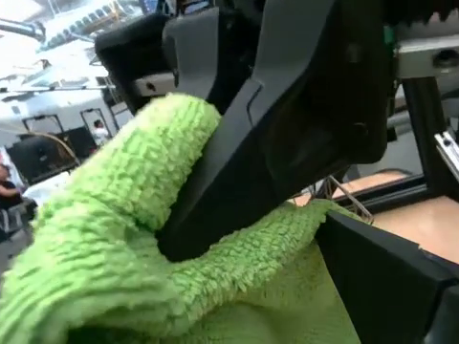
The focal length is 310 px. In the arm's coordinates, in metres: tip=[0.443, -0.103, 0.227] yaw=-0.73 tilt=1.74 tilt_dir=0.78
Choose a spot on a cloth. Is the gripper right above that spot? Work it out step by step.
Cloth: pixel (168, 295)
Where the gripper would land: (234, 229)
Error right in the picture ≈ -0.017 m
Error up in the picture ≈ -0.044 m
Picture right, in the arm's axes = (cos(yaw), sin(yaw)) = (cos(-0.73), sin(-0.73)) = (0.745, -0.667)
Picture up, in the arm's axes = (-sin(yaw), cos(yaw)) = (0.667, 0.745)
Move = error right * picture right + error up * picture up = -0.017 * (0.745, -0.667) + (-0.044) * (0.667, 0.745) = (-0.042, -0.021) m
Goal = tip + move = (0.443, -0.103) + (-0.042, -0.021) = (0.401, -0.124) m
Length of the move = sqrt((-0.042)^2 + (-0.021)^2) = 0.047 m
Lined up (within 0.02 m)? 0.047 >= 0.02, so no
